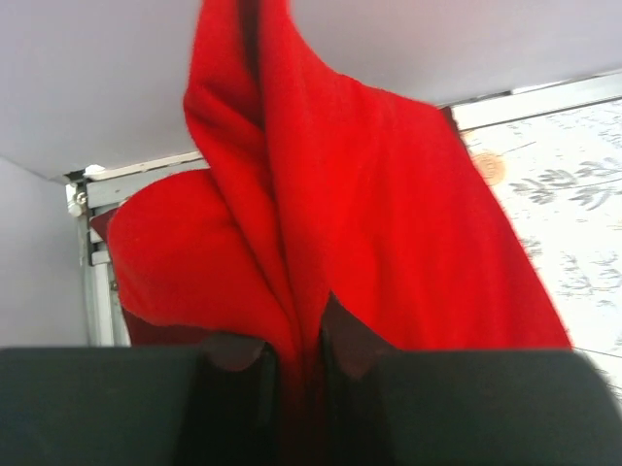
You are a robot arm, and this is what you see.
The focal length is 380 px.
- After going 1 in forward, am I still short of the red cloth at (x=426, y=245)? Write 1 for yes and 0 for no.
- 1
- Do I correct left or right to get aligned with the red cloth at (x=426, y=245)?
- Right.
